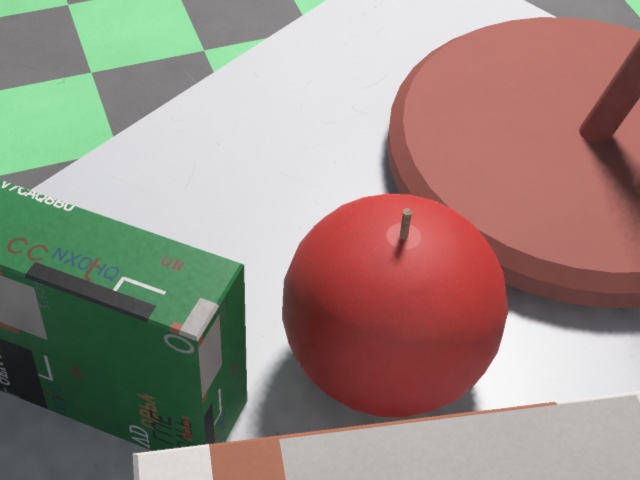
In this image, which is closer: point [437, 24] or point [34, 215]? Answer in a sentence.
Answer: Weighing point [437, 24] against point [34, 215] for camera distance, the nearer is point [34, 215].
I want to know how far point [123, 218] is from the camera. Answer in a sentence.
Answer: The camera is separated from point [123, 218] by 0.392 meters.
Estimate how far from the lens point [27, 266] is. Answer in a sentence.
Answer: From the lens, point [27, 266] is about 0.286 meters away.
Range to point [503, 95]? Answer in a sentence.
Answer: The camera sees point [503, 95] at a depth of 0.417 meters.
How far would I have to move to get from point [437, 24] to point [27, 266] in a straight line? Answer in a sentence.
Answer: A straight line from point [437, 24] to point [27, 266] would be 0.251 meters long.
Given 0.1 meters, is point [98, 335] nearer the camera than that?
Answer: no
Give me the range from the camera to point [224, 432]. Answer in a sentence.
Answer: Point [224, 432] has a depth from the camera of 0.327 meters.
